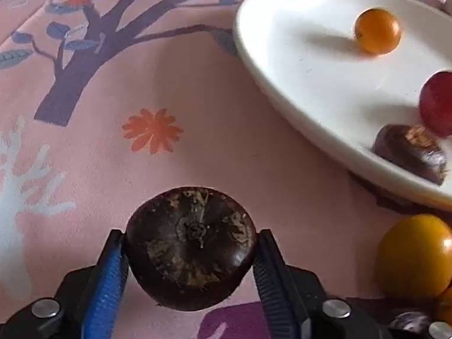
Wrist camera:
If the arm slides the dark fruit at pixel (189,240) to the right in the image, does that move it away from or toward the yellow fruit at pixel (416,261)?
a. away from
b. toward
-> b. toward
If a robot told to pick up whichever of the yellow fruit at pixel (416,261) or the dark fruit at pixel (189,240) is on the left grabbed the wrong one, which did it grab?
a. the dark fruit
b. the yellow fruit
-> b. the yellow fruit
Which side border of the image, left or right, has less space between it and the white plate at pixel (337,93)?
a. left
b. right
-> b. right
